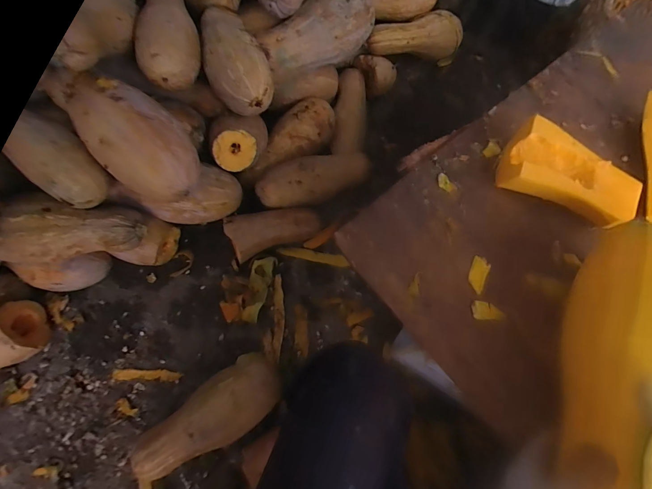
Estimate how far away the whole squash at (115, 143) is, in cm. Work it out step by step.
Edge pixels: (62, 70), (185, 193)
Real span ≈ 31.5 cm
Span in pixels = √((185 - 62)² + (193 - 70)²) = 174 px
Focal length ≈ 340 px
Depth = focal length · real span / span in pixels = 340 · 31.5 / 174 = 61.6 cm
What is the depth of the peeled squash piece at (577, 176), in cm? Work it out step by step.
Edge pixels: (504, 149), (639, 202)
Real span ≈ 19.3 cm
Span in pixels = √((639 - 504)² + (202 - 149)²) = 145 px
Depth = focal length · real span / span in pixels = 340 · 19.3 / 145 = 45.3 cm
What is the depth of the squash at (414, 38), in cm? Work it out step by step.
Edge pixels: (372, 30), (462, 38)
Real span ≈ 25.7 cm
Span in pixels = √((462 - 372)² + (38 - 30)²) = 90 px
Depth = focal length · real span / span in pixels = 340 · 25.7 / 90 = 97.1 cm
